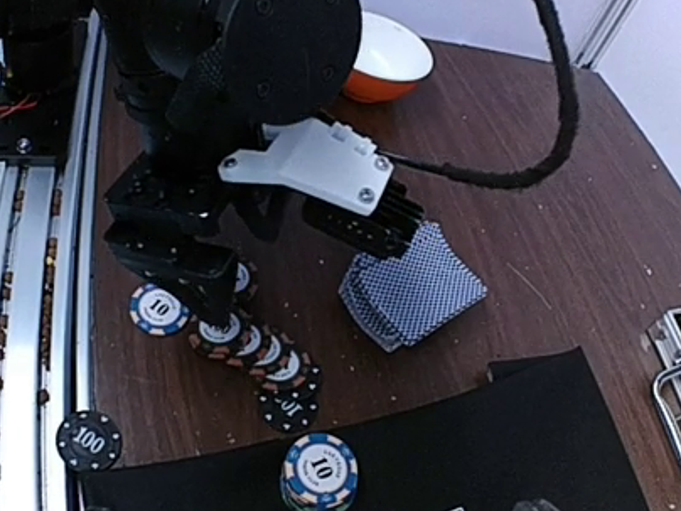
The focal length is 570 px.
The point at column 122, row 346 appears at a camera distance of 34.0cm.
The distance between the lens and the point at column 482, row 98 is 63.6cm.
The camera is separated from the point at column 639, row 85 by 74.8cm.
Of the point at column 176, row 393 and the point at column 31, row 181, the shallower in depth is the point at column 176, row 393.
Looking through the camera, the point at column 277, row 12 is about 16.1cm away.
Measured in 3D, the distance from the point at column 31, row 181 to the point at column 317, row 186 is 26.7cm.
